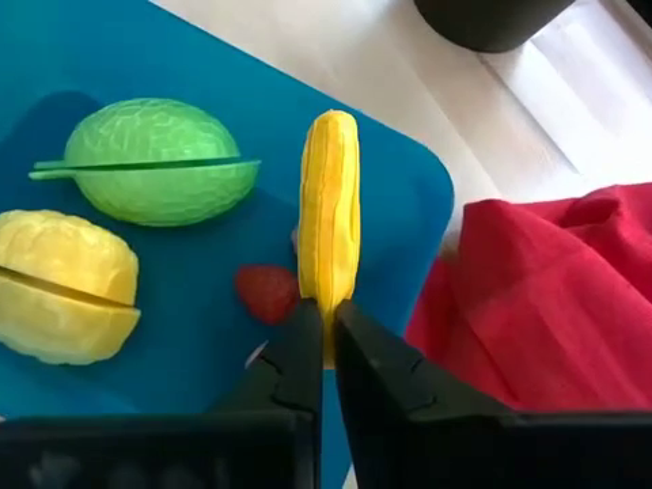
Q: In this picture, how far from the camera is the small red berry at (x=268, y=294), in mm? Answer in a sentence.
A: The distance from the camera to the small red berry at (x=268, y=294) is 173 mm.
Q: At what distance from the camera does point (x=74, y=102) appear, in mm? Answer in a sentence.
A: Measured from the camera, point (x=74, y=102) is 181 mm away.
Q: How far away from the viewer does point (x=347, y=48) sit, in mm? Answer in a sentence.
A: The distance between the camera and point (x=347, y=48) comes out to 250 mm.
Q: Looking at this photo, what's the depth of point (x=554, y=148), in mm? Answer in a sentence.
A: In camera coordinates, point (x=554, y=148) has a depth of 259 mm.
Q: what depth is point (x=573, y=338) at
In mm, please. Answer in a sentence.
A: Point (x=573, y=338) lies at roughly 147 mm from the camera.
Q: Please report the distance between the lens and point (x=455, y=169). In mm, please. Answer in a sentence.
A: Looking through the camera, point (x=455, y=169) is about 238 mm away.
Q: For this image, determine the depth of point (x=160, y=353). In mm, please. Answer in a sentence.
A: The camera sees point (x=160, y=353) at a depth of 170 mm.
